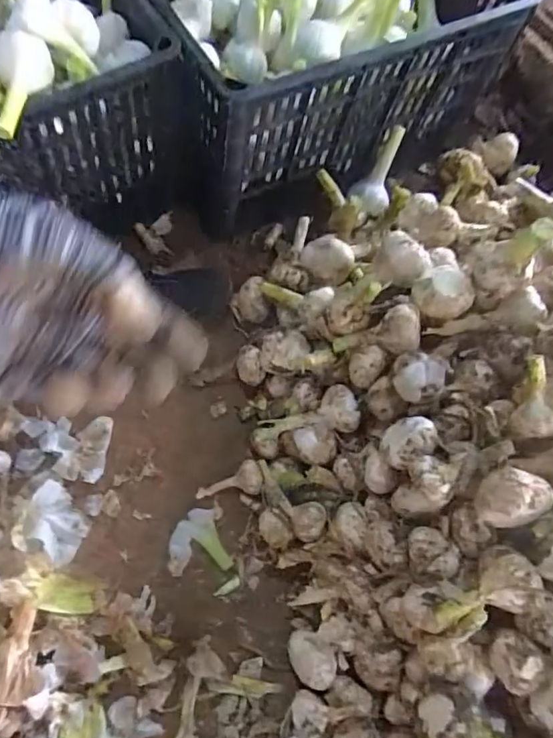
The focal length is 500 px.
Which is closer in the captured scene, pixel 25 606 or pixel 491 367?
pixel 25 606

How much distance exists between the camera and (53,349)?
23.7cm

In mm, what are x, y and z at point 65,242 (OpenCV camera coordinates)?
(-95, -55, 219)

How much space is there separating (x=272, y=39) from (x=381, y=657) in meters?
0.73

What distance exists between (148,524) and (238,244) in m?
0.43

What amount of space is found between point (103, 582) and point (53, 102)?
54.4 cm

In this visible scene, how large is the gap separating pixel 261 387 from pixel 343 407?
0.419ft

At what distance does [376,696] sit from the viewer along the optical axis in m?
0.55

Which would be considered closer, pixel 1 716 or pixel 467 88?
pixel 1 716

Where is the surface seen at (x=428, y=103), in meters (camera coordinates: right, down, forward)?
(0.204, -0.367, 0.795)

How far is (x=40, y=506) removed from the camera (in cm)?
55.7

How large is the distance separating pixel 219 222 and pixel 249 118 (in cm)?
21.0

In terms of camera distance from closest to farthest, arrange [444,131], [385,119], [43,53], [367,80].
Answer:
[43,53] < [367,80] < [385,119] < [444,131]

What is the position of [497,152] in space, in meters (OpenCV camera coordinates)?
(0.328, -0.324, 0.873)

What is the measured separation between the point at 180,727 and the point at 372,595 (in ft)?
0.83

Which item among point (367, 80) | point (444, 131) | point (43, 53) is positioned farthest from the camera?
point (444, 131)

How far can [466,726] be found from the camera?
415 millimetres

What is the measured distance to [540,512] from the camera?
0.46 meters

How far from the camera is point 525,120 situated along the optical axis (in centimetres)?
97.8

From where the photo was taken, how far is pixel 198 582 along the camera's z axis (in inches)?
22.51

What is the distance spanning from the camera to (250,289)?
2.255ft

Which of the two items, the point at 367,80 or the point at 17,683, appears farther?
the point at 367,80

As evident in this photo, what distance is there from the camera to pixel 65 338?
235mm
